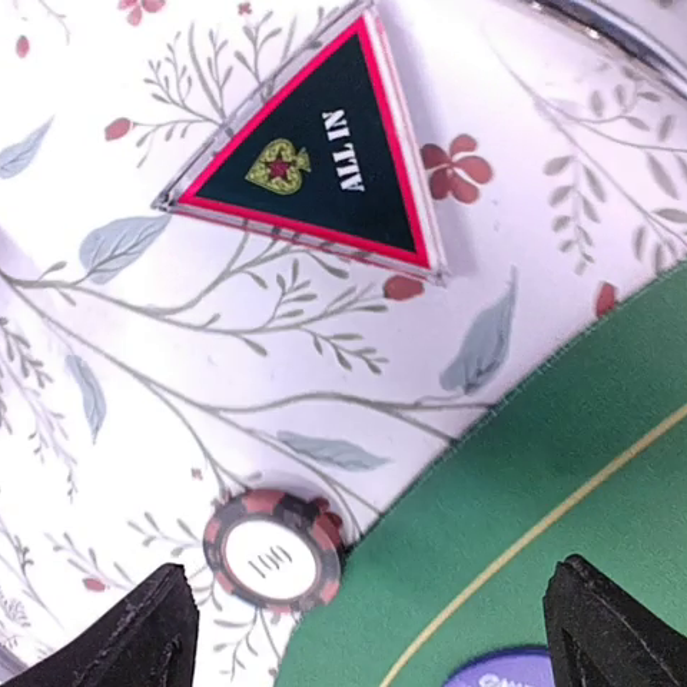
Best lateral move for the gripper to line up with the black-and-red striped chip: left.
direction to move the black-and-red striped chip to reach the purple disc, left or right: right
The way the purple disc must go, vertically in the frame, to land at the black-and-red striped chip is up.
